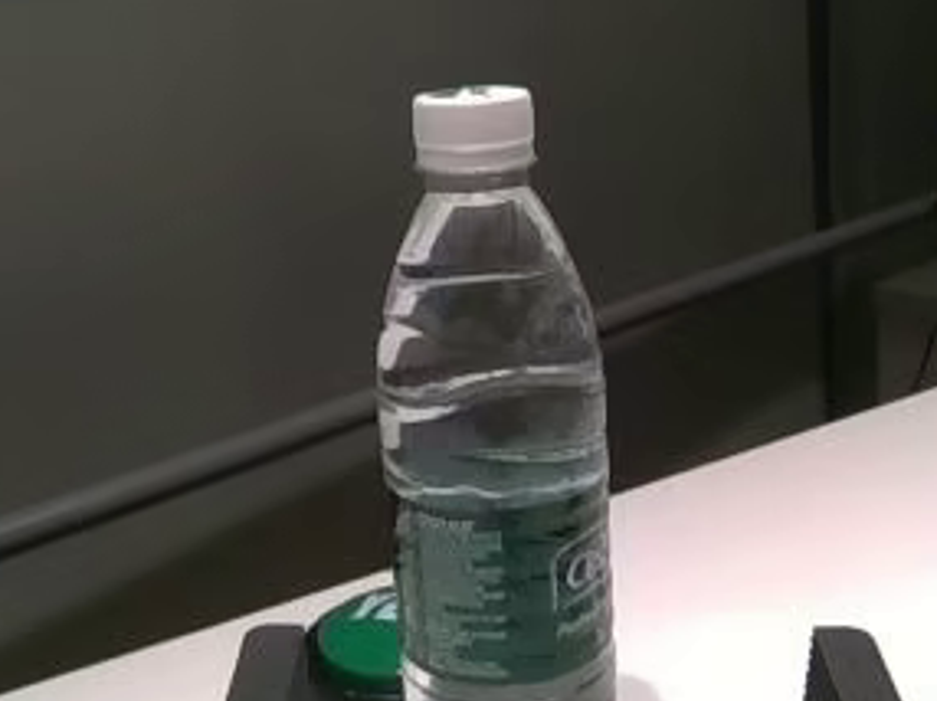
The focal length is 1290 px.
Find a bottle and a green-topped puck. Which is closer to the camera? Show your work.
Bottle: at (489, 365), depth ~ 33.2 cm
Green-topped puck: at (352, 646), depth ~ 43.8 cm
Depths: 33.2 < 43.8
Answer: bottle
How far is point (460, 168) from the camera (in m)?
0.331
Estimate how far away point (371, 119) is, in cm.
105.2
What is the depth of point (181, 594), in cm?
101.9
